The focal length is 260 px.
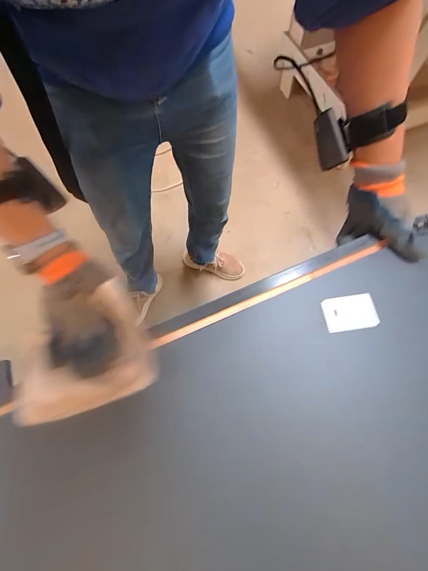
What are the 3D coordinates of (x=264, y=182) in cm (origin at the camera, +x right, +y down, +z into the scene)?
(25.8, -52.5, 130.9)

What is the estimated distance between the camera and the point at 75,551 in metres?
0.553

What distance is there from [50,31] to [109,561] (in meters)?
0.942

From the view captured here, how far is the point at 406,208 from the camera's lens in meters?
0.343

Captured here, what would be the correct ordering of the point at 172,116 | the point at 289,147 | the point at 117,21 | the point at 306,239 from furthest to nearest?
the point at 289,147, the point at 306,239, the point at 172,116, the point at 117,21

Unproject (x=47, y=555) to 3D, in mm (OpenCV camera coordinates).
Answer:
(-341, 552, 527)

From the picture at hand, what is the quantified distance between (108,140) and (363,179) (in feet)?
1.392

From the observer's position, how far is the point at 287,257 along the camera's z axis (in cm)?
115.4

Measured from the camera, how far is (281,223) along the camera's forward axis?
4.067 ft

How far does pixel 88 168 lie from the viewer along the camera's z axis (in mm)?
495

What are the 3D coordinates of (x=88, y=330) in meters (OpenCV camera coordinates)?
(-0.150, 0.054, 0.308)

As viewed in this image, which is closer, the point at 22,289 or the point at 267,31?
the point at 267,31

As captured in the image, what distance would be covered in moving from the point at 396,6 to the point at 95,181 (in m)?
0.501

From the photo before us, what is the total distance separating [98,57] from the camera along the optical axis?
13.26 inches

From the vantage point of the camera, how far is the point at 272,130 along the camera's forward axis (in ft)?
4.423

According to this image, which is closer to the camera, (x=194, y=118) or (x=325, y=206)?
(x=194, y=118)

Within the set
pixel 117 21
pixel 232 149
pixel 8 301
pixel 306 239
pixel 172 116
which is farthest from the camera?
pixel 8 301

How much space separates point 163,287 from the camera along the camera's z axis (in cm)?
120.7

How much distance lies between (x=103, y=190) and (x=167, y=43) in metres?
0.284

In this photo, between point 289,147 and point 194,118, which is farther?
point 289,147

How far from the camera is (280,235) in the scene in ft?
3.992

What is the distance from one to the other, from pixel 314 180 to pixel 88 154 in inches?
44.55

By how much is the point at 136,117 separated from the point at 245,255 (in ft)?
2.715
